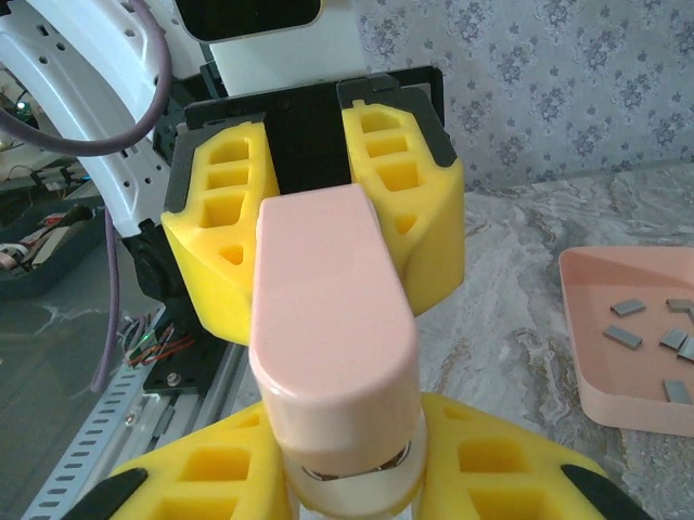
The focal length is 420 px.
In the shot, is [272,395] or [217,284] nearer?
[272,395]

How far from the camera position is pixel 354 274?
65 mm

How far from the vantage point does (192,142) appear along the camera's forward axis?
0.12 m

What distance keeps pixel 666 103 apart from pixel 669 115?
21mm

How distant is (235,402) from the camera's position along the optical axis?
1.302 ft

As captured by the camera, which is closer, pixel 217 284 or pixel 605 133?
pixel 217 284

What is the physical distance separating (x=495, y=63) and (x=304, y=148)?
1.849 feet

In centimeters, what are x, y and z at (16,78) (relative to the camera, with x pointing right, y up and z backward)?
(-27.2, 14.9, -34.4)

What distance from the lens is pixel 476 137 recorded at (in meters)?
0.67

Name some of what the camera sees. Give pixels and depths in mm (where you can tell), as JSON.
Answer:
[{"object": "tray", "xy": [576, 336]}, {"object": "stapler", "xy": [331, 314], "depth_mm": 58}]

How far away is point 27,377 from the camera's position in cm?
48.2

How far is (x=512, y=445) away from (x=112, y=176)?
0.39 meters

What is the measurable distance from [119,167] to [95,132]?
0.105 feet

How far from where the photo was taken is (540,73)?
1.985 ft

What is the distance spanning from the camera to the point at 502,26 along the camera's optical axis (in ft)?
1.89

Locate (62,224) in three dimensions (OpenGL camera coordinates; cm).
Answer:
(-48.1, 6.0, -70.5)

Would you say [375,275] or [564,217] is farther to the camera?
[564,217]

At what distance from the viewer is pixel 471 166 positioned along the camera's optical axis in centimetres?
69.2
